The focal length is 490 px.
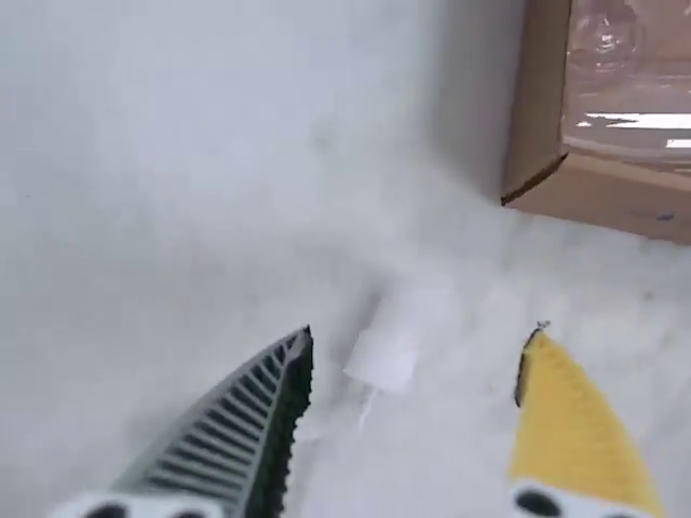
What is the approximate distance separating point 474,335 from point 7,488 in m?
0.183

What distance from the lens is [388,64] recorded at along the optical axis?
0.203 m

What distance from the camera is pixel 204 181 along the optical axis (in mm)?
195

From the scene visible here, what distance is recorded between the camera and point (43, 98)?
0.200 metres

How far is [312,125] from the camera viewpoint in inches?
7.83

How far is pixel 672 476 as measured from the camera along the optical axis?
18.1cm

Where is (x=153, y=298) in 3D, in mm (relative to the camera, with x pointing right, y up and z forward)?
(-74, -15, 188)

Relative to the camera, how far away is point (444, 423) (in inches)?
7.18

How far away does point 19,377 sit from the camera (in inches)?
7.22

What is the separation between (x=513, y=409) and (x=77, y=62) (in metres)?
0.224

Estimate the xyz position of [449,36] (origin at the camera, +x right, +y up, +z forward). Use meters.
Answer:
(0.043, 0.094, 0.206)

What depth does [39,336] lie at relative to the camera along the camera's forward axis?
18.6 cm

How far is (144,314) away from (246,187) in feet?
0.207

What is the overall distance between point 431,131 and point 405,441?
122 mm

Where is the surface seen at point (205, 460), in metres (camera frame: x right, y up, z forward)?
(-0.025, -0.035, 0.085)

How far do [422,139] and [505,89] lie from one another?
0.041 meters

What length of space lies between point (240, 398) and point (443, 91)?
15.4 cm

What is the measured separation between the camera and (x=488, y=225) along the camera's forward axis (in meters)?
0.194
